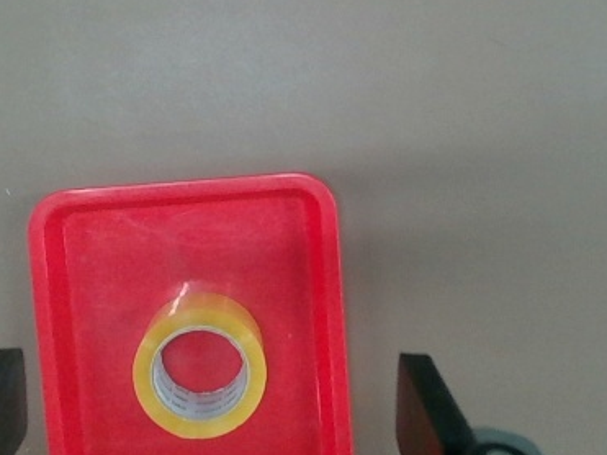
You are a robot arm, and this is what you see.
Set the gripper width for the tape near [192, 414]: how wide is it?
=> ~111 mm
